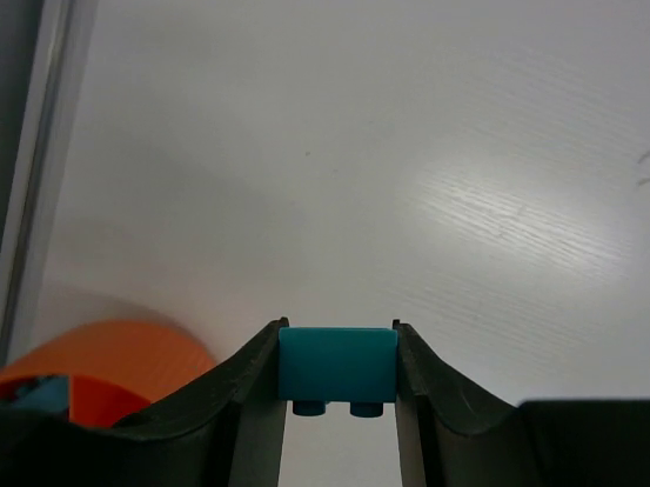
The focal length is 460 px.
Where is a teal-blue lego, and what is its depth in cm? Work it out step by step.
Position in the image: (327, 365)
Opposite edges: (337, 328), (337, 400)
Span in the image = 400 − 328 = 72 px
Real span ≈ 2.0 cm
Depth = focal length × real span / span in the image = 460 × 2.0 / 72 = 12.8 cm
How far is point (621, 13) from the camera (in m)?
0.277
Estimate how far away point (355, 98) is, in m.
0.281
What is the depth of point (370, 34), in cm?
27.2
